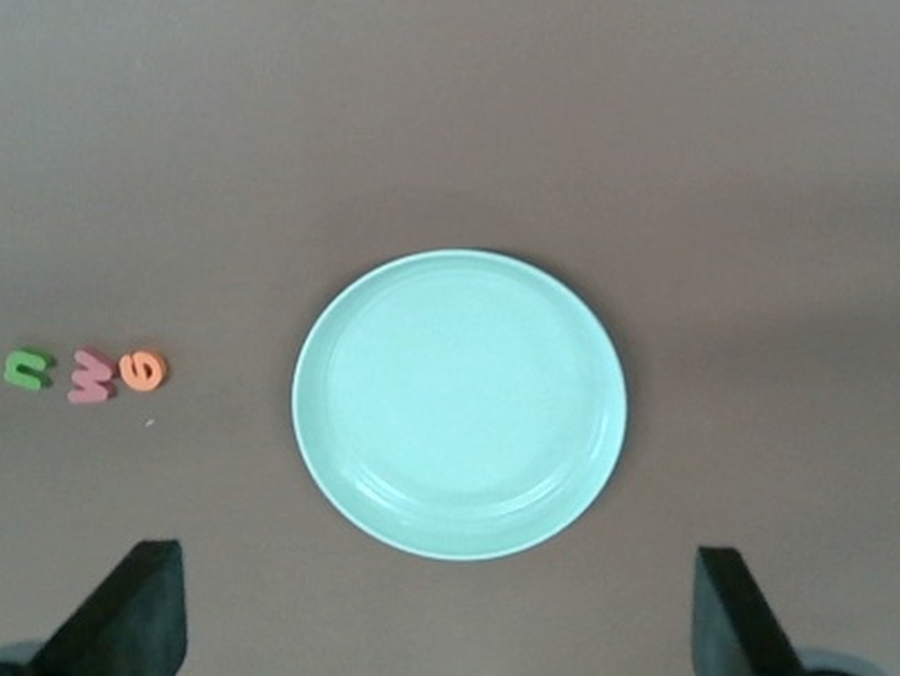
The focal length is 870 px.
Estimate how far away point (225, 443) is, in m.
0.554
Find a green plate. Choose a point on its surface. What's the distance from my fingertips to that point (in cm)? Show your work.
Where the fingertips would meet: pixel (446, 567), depth ≈ 16.4 cm
Green plate: pixel (461, 407), depth ≈ 53.8 cm
Forward = object depth − fingertip depth = 53.8 − 16.4 = 37.4 cm
Right of the fingertips ≈ -1.6 cm
Down from the fingertips ≈ 3.7 cm
Distance = √(forward² + right² + down²) = √(37.4² + (-1.6)² + 3.7²) = 37.6 cm
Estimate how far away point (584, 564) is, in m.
0.565
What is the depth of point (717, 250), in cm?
51.3
